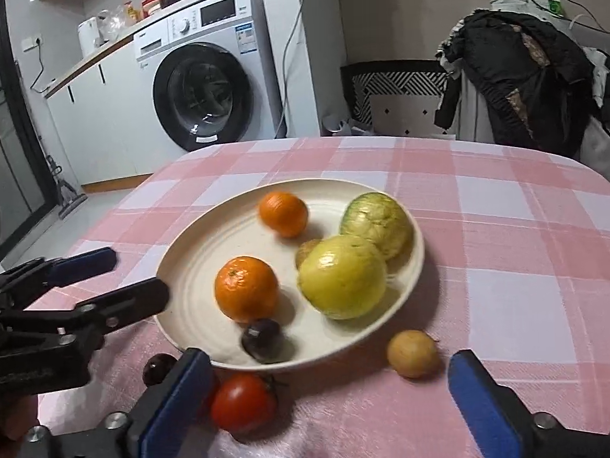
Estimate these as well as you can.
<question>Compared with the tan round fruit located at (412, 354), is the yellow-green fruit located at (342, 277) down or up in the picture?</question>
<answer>Up.</answer>
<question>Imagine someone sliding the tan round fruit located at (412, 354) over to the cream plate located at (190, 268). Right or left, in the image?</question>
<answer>Left.</answer>
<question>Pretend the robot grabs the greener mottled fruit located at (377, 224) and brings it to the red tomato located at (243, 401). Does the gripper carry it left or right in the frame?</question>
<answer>Left.</answer>
